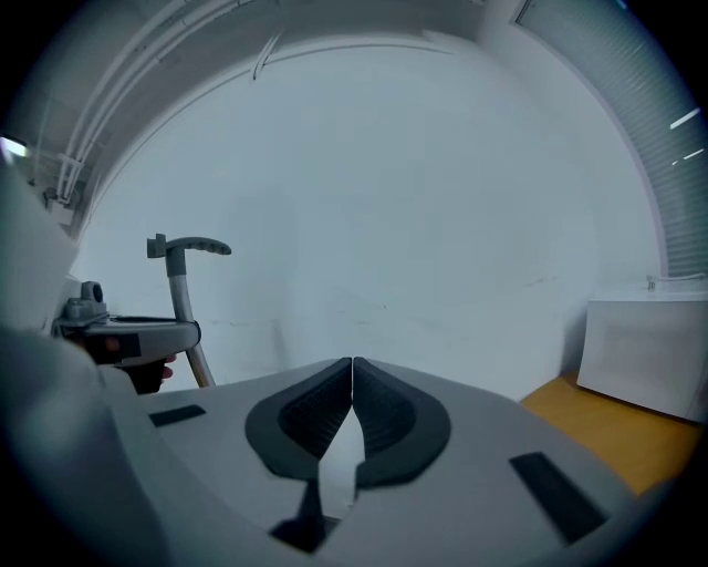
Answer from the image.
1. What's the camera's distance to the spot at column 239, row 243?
Roughly 0.299 m.
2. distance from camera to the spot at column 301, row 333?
Maybe 0.288 m.
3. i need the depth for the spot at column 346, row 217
It's roughly 0.294 m from the lens.
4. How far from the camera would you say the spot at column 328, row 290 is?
I'd say 0.289 m.
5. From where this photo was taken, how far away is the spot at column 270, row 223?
Roughly 0.298 m from the viewpoint.
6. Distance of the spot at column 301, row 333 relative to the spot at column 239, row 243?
My estimate is 0.224 m.
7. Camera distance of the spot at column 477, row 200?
The spot at column 477, row 200 sits about 0.286 m away.
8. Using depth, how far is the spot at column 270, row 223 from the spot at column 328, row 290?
~0.177 m
